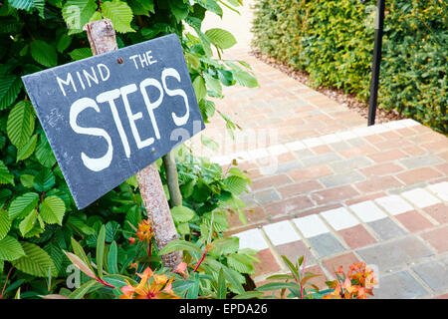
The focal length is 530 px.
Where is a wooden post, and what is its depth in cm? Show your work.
Location: (146, 174)
Endpoints: (97, 21), (176, 266)
Apparent span = √((176 - 97)² + (266 - 21)²) = 257 px
Physical span ≈ 55.4 cm
Distance from the camera = focal length · physical span / apparent span = 530 · 55.4 / 257 = 114.2 cm
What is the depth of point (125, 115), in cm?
105.3
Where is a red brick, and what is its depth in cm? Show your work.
Location: (377, 183)
Endpoints: (355, 185), (400, 182)
Apparent span = √((400 - 355)² + (185 - 182)²) = 45 px
Physical span ≈ 18.9 cm
Distance from the camera = focal length · physical span / apparent span = 530 · 18.9 / 45 = 222.6 cm
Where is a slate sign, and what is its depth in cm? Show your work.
Location: (115, 114)
Endpoints: (52, 148), (187, 70)
Apparent span = √((187 - 52)² + (148 - 70)²) = 156 px
Physical span ≈ 30.6 cm
Distance from the camera = focal length · physical span / apparent span = 530 · 30.6 / 156 = 104.0 cm
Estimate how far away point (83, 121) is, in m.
1.002
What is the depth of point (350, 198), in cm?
215.1
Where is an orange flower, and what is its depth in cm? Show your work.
Location: (149, 287)
Endpoints: (121, 289), (171, 285)
Apparent span = √((171 - 121)² + (289 - 285)²) = 50 px
Physical span ≈ 9.5 cm
Distance from the camera = focal length · physical span / apparent span = 530 · 9.5 / 50 = 100.7 cm
